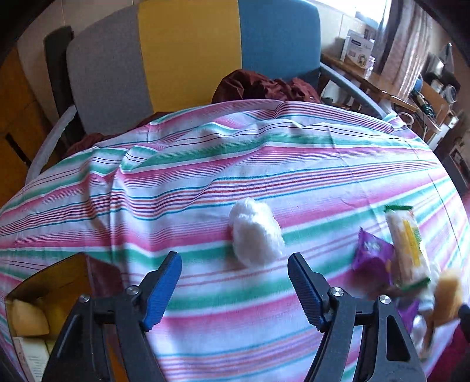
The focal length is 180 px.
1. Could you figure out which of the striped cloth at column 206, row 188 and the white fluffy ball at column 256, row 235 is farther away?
the striped cloth
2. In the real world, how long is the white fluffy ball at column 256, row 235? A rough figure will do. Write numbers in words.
seven centimetres
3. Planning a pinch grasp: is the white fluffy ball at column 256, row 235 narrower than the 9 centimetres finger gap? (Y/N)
Y
